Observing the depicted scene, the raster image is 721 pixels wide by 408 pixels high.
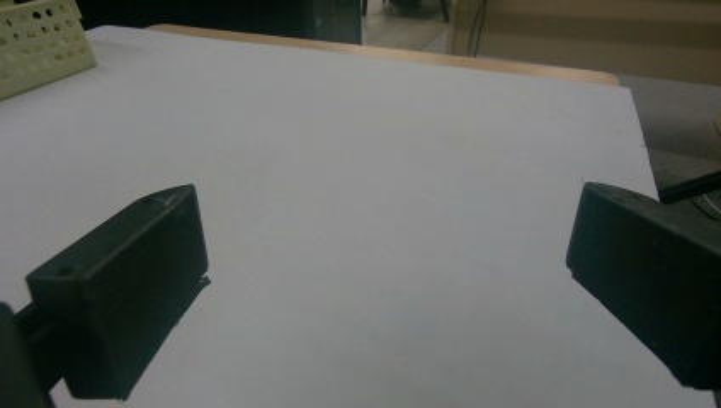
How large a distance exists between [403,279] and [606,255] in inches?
5.00

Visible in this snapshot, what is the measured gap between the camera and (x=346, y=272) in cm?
20.3

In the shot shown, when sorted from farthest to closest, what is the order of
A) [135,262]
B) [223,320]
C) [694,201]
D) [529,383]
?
[694,201] → [223,320] → [529,383] → [135,262]

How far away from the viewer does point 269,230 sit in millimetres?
230

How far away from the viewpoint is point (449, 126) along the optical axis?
0.327 metres

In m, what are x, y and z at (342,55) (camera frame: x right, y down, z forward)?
(-0.023, -0.199, 0.492)

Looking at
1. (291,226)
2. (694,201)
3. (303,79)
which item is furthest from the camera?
(694,201)

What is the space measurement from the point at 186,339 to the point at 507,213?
198 mm

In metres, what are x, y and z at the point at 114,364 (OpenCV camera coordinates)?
(-0.038, 0.025, 0.057)

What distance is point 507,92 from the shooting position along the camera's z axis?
38.2cm

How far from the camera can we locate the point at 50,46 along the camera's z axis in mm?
430

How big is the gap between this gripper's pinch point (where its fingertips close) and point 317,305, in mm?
93

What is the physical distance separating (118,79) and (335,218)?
0.385 meters

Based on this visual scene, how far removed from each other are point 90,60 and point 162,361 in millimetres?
475

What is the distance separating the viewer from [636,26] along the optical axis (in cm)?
121.3

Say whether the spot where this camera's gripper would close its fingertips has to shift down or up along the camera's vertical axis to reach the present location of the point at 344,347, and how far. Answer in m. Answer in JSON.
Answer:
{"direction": "down", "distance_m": 0.059}

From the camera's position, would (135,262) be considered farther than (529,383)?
No

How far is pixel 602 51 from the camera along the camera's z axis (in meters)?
1.293

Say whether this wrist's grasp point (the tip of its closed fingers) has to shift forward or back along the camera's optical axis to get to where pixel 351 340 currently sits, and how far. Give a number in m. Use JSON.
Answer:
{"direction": "forward", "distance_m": 0.059}

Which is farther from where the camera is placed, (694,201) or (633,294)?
(694,201)

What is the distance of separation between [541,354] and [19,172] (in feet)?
1.276

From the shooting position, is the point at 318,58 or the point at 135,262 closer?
the point at 135,262

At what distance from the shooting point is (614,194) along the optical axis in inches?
3.10

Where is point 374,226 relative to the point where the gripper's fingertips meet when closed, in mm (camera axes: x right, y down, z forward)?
(0, 8, 118)

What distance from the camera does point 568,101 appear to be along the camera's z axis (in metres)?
0.363

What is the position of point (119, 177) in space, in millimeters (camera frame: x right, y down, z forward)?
(-186, -20, 284)

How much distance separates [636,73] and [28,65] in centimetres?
163.1
